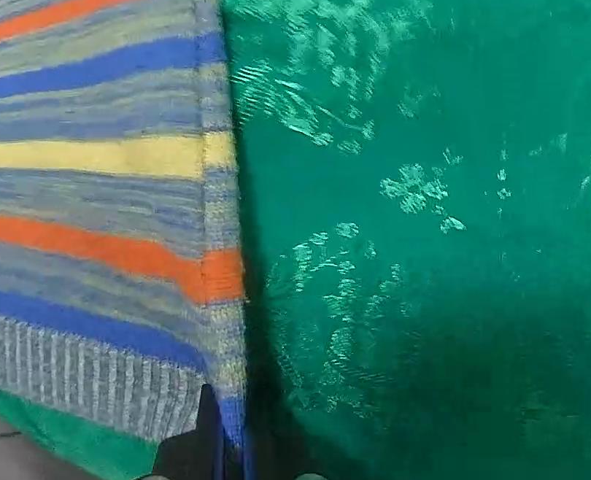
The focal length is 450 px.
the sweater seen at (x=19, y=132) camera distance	14.0 cm
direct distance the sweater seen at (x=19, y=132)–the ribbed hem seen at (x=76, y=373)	9.0 cm
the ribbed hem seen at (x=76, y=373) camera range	12.9 cm
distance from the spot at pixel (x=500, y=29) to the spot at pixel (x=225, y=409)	12.7 cm
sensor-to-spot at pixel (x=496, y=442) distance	10.8 cm
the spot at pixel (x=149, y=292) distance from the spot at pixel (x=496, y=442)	10.8 cm
